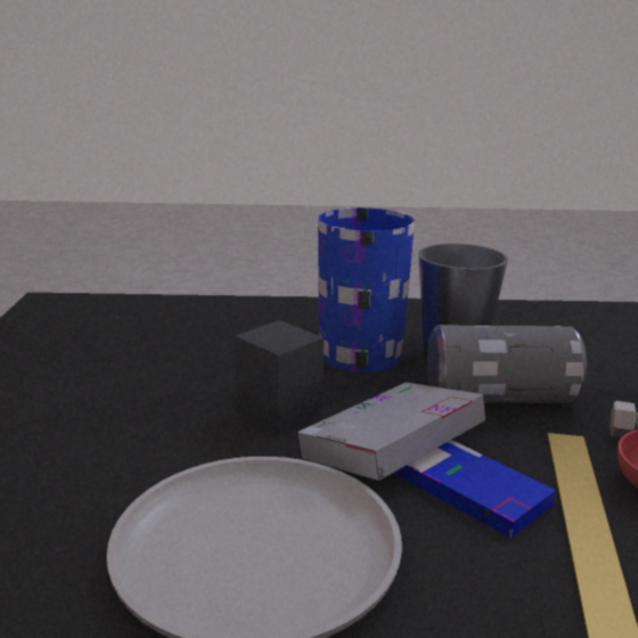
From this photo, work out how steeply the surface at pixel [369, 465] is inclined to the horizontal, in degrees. 90
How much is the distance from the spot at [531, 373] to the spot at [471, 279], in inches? 4
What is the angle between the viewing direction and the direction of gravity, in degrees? 68
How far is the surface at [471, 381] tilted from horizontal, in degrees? 90
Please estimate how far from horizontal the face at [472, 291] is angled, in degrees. 83
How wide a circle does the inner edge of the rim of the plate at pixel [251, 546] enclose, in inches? 7
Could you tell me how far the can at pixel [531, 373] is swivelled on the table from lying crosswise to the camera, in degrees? 1
